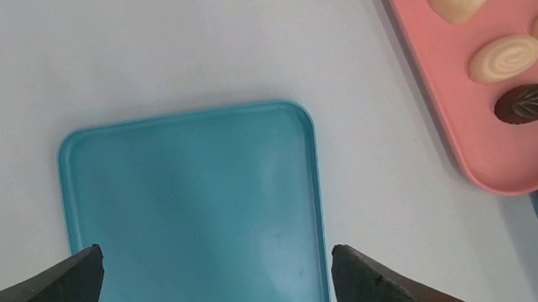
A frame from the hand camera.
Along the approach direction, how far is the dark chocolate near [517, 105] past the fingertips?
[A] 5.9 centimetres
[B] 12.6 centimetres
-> B
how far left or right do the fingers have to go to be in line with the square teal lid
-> 1.4 centimetres to the left
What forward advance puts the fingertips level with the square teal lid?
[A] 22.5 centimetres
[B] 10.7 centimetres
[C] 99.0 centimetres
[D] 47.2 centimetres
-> B
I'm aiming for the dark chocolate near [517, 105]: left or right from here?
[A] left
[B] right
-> B
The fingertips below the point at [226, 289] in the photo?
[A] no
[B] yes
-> A
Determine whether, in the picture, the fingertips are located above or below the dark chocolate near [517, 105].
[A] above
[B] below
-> B
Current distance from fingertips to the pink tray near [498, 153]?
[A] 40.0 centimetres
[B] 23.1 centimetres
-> B
